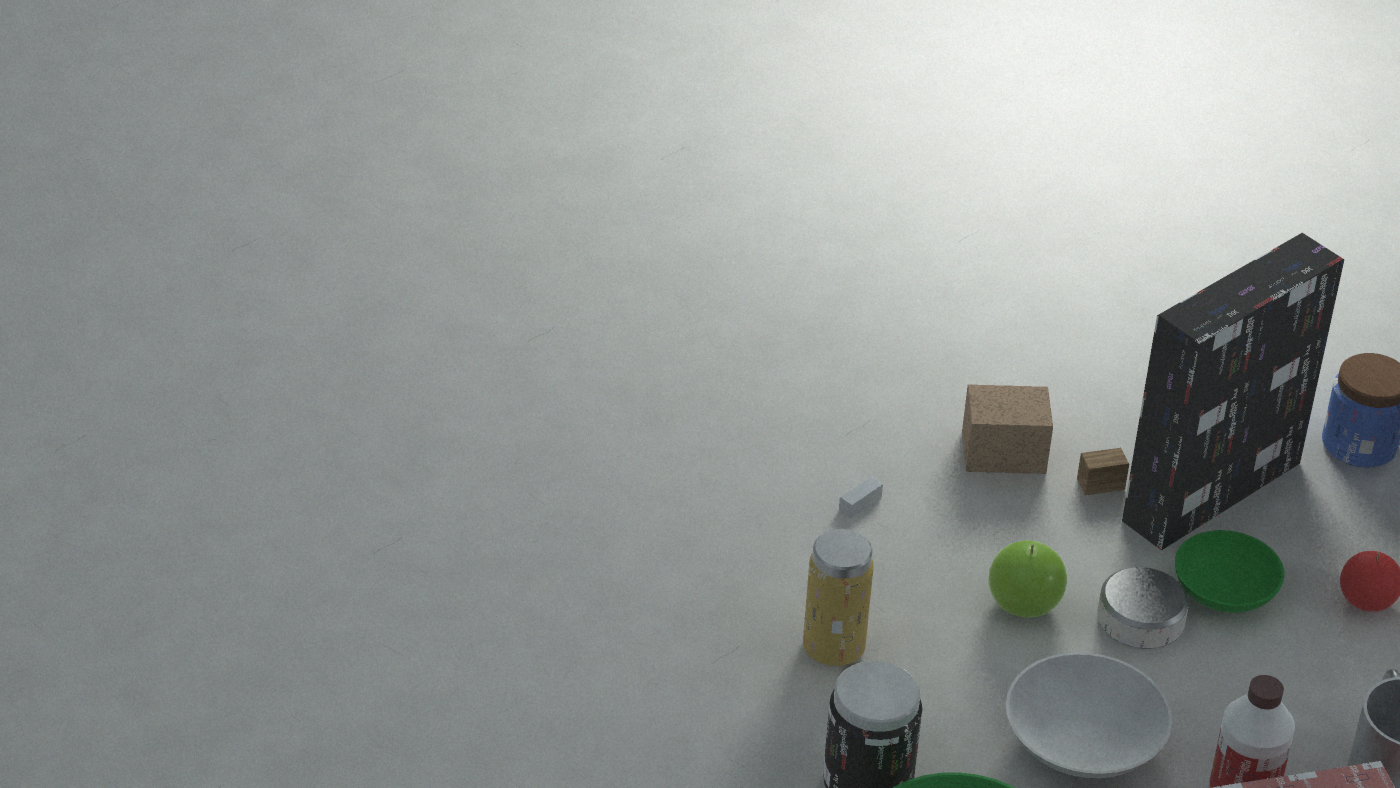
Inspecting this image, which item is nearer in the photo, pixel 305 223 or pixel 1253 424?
pixel 1253 424

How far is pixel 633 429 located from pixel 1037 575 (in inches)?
18.74

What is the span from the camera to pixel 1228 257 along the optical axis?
3.46 metres

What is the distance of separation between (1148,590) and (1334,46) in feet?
3.46

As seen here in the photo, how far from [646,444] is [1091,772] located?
0.63 m

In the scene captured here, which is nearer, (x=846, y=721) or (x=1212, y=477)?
(x=846, y=721)

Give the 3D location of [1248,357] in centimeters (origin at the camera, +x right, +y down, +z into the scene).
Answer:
(53.0, -3.5, 300.5)

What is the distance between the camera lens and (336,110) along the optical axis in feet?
11.86

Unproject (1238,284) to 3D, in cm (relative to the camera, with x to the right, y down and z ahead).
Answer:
(51.8, -10.5, 299.4)

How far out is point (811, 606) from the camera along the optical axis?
292.3cm

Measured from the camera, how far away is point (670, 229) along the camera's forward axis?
3467 mm

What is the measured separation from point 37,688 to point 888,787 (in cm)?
79.8

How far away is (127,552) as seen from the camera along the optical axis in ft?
9.98

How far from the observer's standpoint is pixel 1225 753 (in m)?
2.79

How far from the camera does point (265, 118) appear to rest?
11.804 feet

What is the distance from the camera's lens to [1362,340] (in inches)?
132.39

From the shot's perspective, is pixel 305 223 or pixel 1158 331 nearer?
pixel 1158 331
